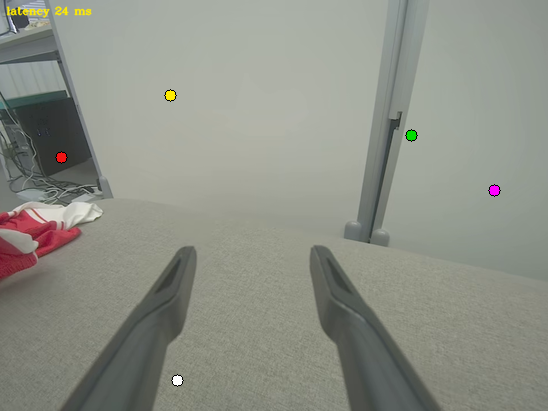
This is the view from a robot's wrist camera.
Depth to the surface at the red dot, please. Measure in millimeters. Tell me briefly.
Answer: Approximately 1934 mm.
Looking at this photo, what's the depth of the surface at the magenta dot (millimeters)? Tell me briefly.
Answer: It's roughly 566 mm from the lens.
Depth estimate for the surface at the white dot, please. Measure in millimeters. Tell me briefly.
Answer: The depth is 212 mm.
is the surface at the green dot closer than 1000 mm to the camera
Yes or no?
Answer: Yes.
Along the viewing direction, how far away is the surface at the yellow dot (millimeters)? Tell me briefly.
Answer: Approximately 798 mm.
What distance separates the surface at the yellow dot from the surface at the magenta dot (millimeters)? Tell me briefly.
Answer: It's about 796 mm.
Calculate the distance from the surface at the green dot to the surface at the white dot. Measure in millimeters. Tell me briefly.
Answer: Roughly 583 mm in a straight line.
